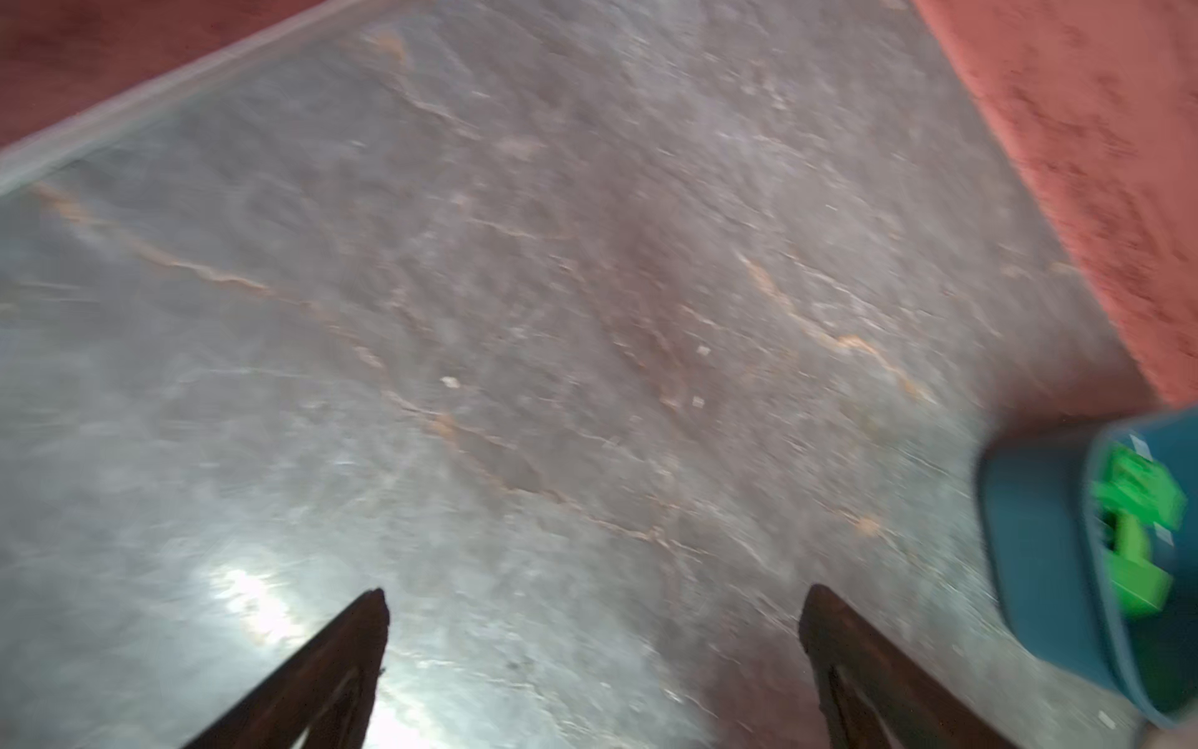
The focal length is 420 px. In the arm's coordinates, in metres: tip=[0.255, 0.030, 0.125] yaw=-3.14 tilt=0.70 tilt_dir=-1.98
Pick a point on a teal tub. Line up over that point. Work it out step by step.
Teal tub: pixel (1031, 550)
Where the gripper would land: (511, 524)
Gap right in the picture ≈ 0.330 m
Gap up in the picture ≈ -0.029 m
Picture right, in the arm's axes = (cos(yaw), sin(yaw)) = (cos(-3.14), sin(-3.14)) = (-1.000, -0.002)
Picture up, in the arm's axes = (-sin(yaw), cos(yaw)) = (0.002, -1.000)
Move = gap right * picture right + gap up * picture up = 0.330 * (-1.000, -0.002) + (-0.029) * (0.002, -1.000) = (-0.330, 0.028) m
New position = tip + move = (0.255, 0.030) + (-0.330, 0.028) = (-0.075, 0.058) m
Length of the move = sqrt((-0.330)^2 + 0.028^2) = 0.331 m
Already lined up (within 0.02 m)? 0.331 >= 0.02, so no
